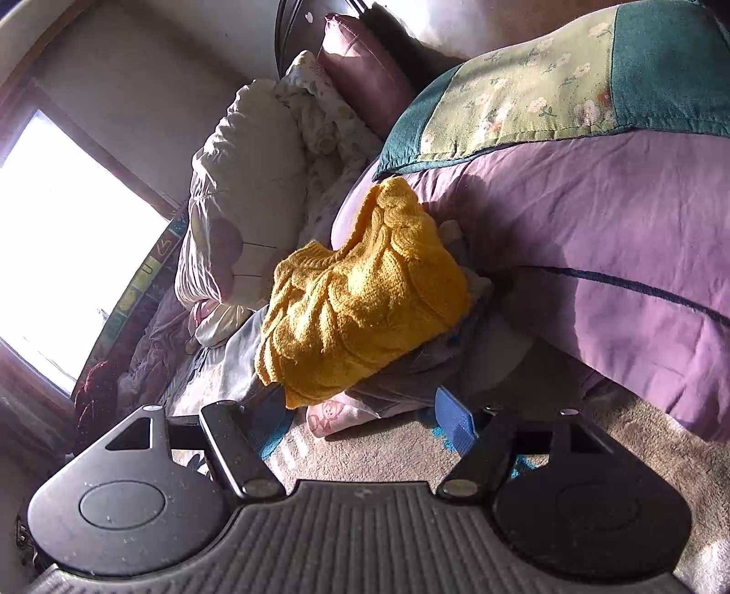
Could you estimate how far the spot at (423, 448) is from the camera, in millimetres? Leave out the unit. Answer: 219
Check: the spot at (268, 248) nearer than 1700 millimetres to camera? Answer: Yes.
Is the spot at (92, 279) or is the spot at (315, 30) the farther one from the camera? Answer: spot at (92, 279)
